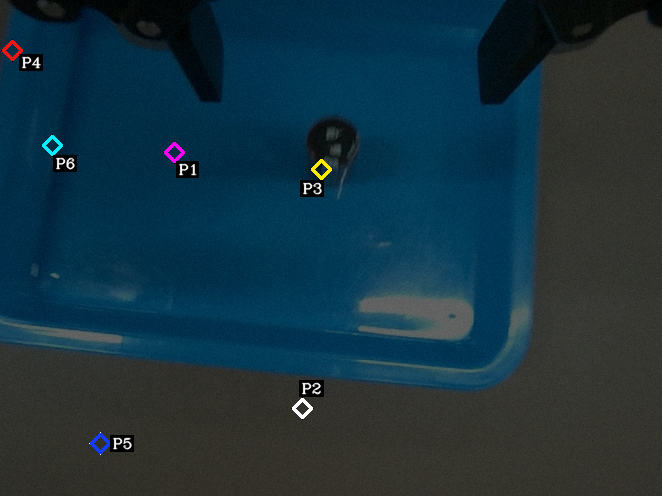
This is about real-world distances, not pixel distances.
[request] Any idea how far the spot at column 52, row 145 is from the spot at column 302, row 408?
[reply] 237 millimetres
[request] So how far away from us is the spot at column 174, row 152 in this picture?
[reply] 292 millimetres
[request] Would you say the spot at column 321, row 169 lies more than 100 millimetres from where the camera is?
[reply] Yes
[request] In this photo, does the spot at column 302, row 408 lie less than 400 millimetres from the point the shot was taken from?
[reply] Yes
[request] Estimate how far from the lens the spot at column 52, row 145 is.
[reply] 287 millimetres
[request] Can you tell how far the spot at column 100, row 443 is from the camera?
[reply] 272 millimetres
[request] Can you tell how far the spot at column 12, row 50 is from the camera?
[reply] 266 millimetres
